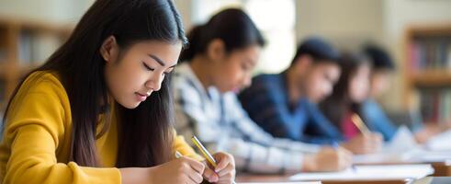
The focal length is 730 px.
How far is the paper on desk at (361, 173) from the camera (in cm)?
177.1
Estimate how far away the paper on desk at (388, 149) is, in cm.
266.4
